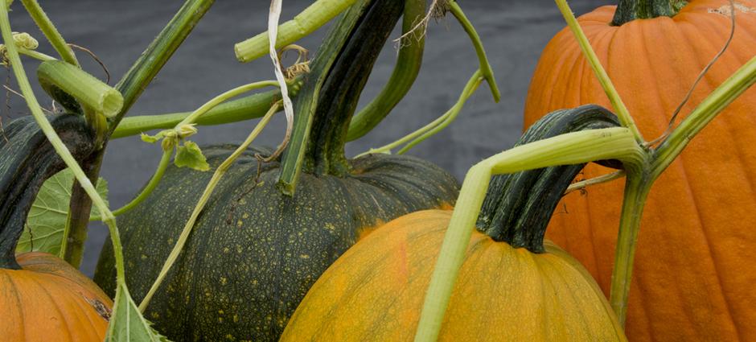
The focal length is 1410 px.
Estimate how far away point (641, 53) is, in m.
1.30
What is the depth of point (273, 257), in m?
1.25
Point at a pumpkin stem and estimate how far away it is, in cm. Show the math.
Location: (537, 187)
Edge pixels: (495, 240), (593, 105)
Apparent size = sqrt((593 - 495)**2 + (240 - 105)**2) = 167 px
Actual size ~ 12.9 cm
Depth = focal length * actual size / apparent size = 1410 * 12.9 / 167 = 108.9 cm
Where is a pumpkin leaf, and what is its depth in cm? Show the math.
Location: (51, 214)
Edge pixels: (22, 252), (72, 172)
Apparent size = sqrt((72 - 22)**2 + (252 - 172)**2) = 94 px
Actual size ~ 9.0 cm
Depth = focal length * actual size / apparent size = 1410 * 9.0 / 94 = 135.0 cm
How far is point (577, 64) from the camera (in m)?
1.34
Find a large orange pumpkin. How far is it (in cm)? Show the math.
Location: (488, 270)
Edge pixels: (288, 326), (556, 246)
Apparent size = sqrt((556 - 288)**2 + (326 - 246)**2) = 280 px
Actual size ~ 21.2 cm
Depth = focal length * actual size / apparent size = 1410 * 21.2 / 280 = 106.8 cm
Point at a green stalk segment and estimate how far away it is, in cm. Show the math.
Location: (79, 88)
Edge pixels: (38, 68), (121, 107)
Apparent size = sqrt((121 - 38)**2 + (107 - 68)**2) = 92 px
Actual size ~ 7.0 cm
Depth = focal length * actual size / apparent size = 1410 * 7.0 / 92 = 107.3 cm
